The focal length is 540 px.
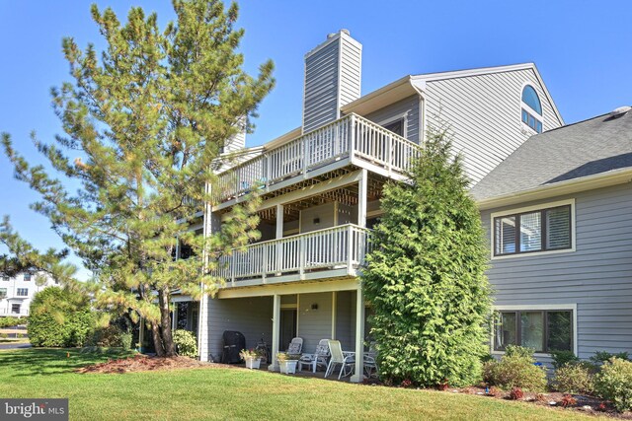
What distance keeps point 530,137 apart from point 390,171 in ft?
23.6

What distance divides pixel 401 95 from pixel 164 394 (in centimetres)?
983

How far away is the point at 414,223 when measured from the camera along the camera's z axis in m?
11.4

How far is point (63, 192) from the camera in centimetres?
1360

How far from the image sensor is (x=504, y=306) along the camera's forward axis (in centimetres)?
1273

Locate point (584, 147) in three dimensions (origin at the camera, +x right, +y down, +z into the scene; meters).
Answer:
(6.89, -1.62, 13.92)

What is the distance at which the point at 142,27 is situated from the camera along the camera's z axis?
1455cm

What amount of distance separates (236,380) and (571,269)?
7.44 metres

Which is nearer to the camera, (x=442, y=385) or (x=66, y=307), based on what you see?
(x=442, y=385)

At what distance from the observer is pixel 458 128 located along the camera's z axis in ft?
51.4

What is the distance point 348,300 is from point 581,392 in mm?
6958

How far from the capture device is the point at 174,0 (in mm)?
15297

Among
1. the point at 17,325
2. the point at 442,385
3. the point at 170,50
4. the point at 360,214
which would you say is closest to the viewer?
the point at 442,385

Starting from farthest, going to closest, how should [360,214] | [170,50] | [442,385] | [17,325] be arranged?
[17,325], [170,50], [360,214], [442,385]

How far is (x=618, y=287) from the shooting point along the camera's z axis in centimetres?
1074

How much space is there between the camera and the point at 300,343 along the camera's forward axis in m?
15.8

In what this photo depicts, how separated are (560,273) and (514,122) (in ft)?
24.1

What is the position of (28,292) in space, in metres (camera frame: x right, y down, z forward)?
(-41.10, 11.70, 77.31)

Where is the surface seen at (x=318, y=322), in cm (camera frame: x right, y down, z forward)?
(7, 326, 1566)

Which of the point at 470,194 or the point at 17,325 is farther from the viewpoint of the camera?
the point at 17,325

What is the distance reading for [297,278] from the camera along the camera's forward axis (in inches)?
530

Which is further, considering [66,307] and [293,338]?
[293,338]

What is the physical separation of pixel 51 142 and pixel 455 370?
440 inches
